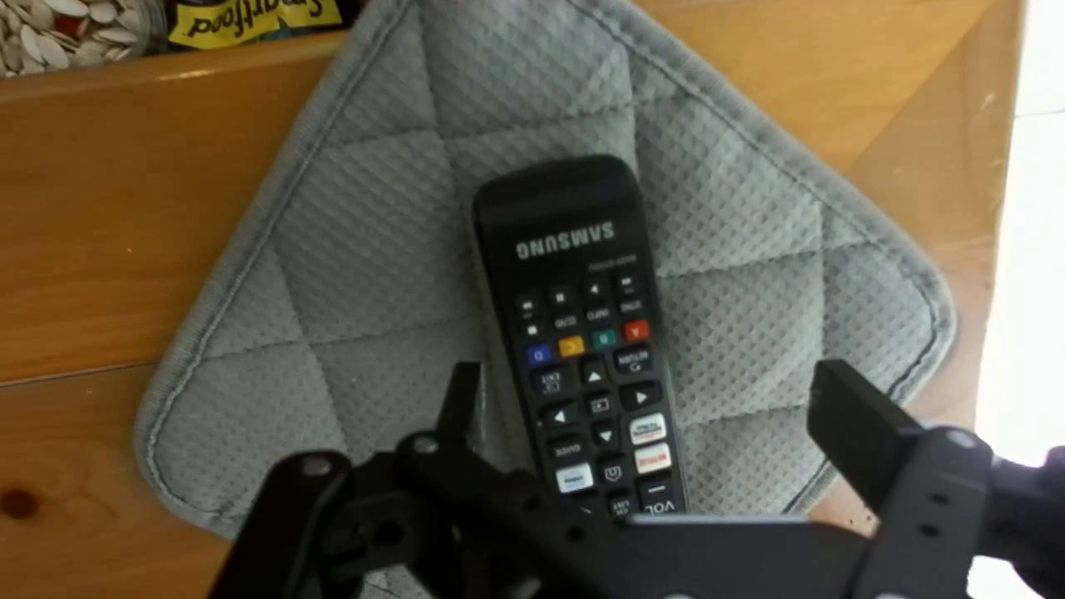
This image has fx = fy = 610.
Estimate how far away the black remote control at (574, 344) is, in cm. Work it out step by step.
Physical size ≈ 4.6 cm
Opposite edges: (508, 358), (663, 327)
Size in the image = √((663 - 508)² + (358 - 327)²) = 158 px
Distance = focal length · physical size / size in the image = 610 · 4.6 / 158 = 17.8 cm
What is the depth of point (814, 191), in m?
0.183
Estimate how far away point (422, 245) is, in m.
0.180
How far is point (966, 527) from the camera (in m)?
0.085
